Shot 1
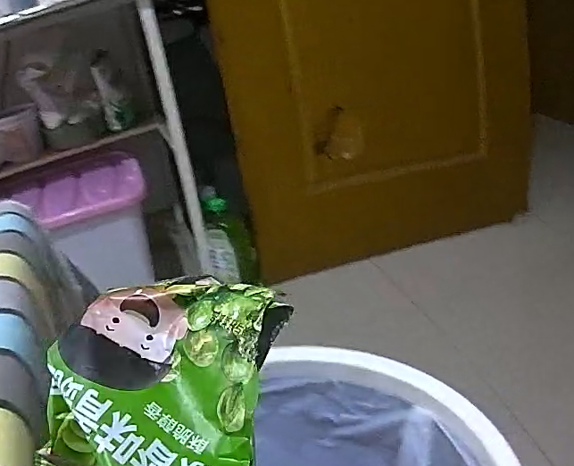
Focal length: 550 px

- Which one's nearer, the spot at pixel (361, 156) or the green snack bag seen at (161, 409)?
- The nearer one is the green snack bag seen at (161, 409).
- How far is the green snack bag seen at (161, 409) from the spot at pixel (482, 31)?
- That's roughly 1.41 m.
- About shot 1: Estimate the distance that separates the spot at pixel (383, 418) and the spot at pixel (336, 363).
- Looks like 0.04 m.
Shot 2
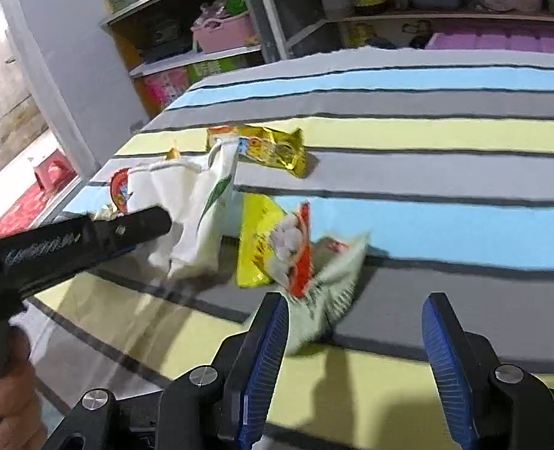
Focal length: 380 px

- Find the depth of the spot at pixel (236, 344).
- Close to 0.10 m.
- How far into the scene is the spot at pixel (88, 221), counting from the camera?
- Looks like 0.16 m.
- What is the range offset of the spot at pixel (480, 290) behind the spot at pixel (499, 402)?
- The spot at pixel (480, 290) sits 0.10 m further back.
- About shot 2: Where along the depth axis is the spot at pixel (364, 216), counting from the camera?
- Somewhere near 0.23 m.
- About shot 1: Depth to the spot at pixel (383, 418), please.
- About 0.31 m from the camera.
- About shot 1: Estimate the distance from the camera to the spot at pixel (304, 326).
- 1.18 m or so.
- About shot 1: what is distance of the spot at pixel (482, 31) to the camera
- Roughly 1.28 m from the viewpoint.
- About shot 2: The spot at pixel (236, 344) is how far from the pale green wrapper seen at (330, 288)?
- ~0.09 m
